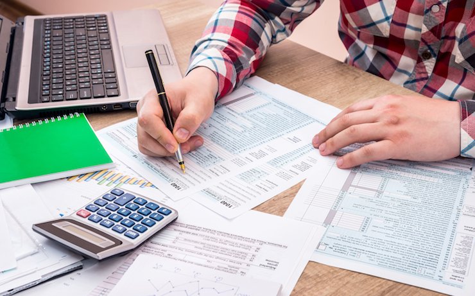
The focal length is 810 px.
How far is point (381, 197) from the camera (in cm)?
84.8
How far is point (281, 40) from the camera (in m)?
1.16
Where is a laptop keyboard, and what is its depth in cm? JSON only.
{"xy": [77, 59], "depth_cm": 109.0}
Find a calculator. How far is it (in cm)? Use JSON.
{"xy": [110, 224], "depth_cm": 80.5}
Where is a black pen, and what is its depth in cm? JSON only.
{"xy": [163, 101], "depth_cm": 92.3}
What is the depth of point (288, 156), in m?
0.92
